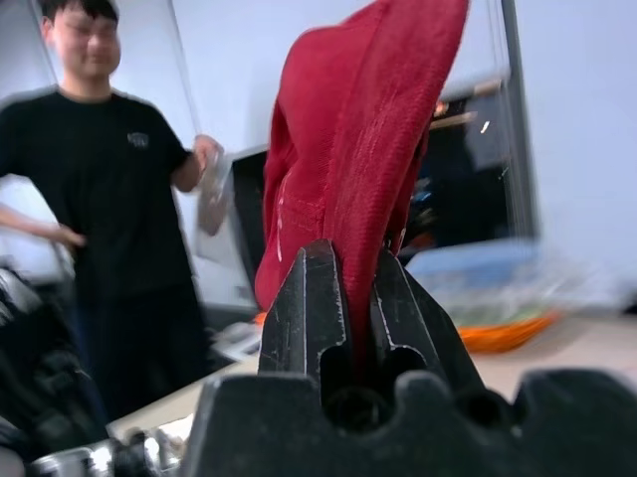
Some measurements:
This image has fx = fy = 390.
Q1. Is the spot at [344, 342] more remote from the camera than the black T-shirt at [109, 189]?
A1. no

Q2. Which sits further from the lens, the spot at [463, 416] or the spot at [102, 135]?
A2. the spot at [102, 135]

Q3. How far does the camera sit from the spot at [411, 103], in centimeters? Round it. Spell it out.
A3. seven centimetres

Q4. Camera distance of the spot at [436, 83], in centimeters? Round it. Spell it out.
A4. seven centimetres

Q5. Find the real distance, not the image one, between the black T-shirt at [109, 189] and the spot at [436, 83]. (in centimeters) Round it. Spell it out.
A5. one hundred ten centimetres

